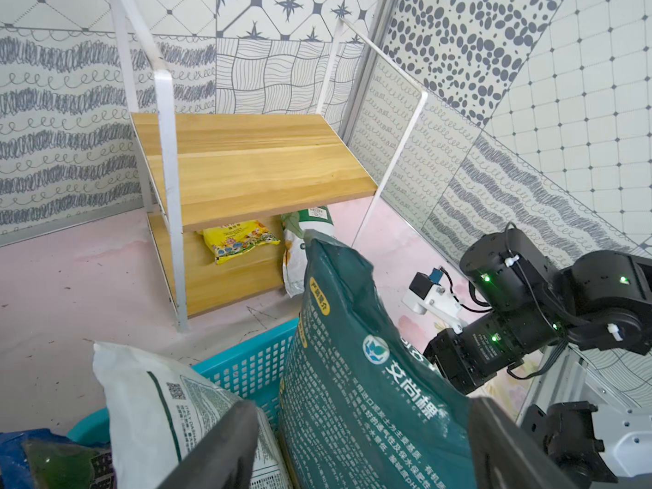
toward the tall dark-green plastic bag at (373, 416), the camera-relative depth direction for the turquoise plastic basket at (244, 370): closer
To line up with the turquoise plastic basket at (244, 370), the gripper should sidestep left.
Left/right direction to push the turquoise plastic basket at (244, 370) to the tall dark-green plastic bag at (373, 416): right.
